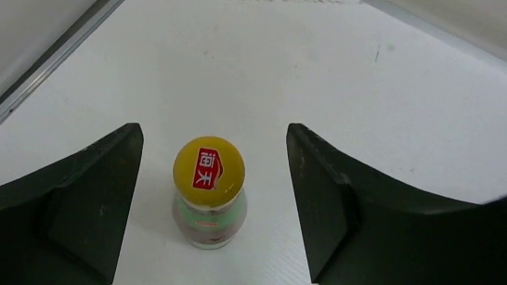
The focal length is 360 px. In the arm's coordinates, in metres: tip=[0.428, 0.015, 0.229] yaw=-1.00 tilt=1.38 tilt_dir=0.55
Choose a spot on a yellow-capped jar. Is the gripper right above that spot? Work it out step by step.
Yellow-capped jar: at (208, 184)
Spot straight below the gripper: (210, 150)
Offset right in the image ≈ -0.001 m
Offset up in the image ≈ -0.016 m
Image right, in the arm's axes = (cos(yaw), sin(yaw)) = (cos(-1.00), sin(-1.00)) = (0.540, -0.841)
Image up, in the arm's axes = (-sin(yaw), cos(yaw)) = (0.841, 0.540)
Move = offset right × image right + offset up × image up = -0.001 × (0.540, -0.841) + (-0.016) × (0.841, 0.540) = (-0.014, -0.008) m
Target = tip + move = (0.428, 0.015) + (-0.014, -0.008) = (0.414, 0.007) m
Length of the move = √((-0.014)² + (-0.008)²) = 0.016 m
Lined up (within 0.02 m)? 0.016 < 0.02, so yes
